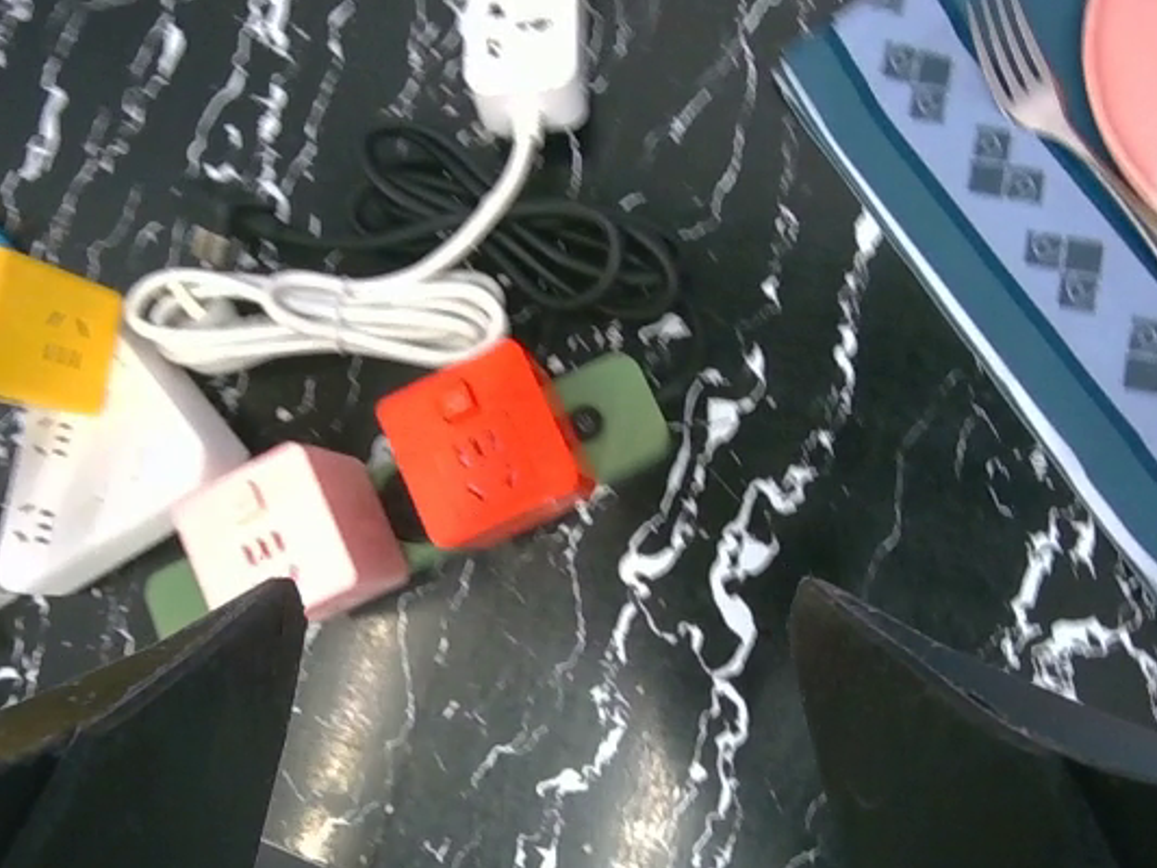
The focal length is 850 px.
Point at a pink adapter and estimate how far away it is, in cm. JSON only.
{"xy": [298, 515], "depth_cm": 31.5}
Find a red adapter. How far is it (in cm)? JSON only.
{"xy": [482, 439], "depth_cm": 30.6}
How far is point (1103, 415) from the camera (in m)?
0.352
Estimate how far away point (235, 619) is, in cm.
12.2
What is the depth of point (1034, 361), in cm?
35.9
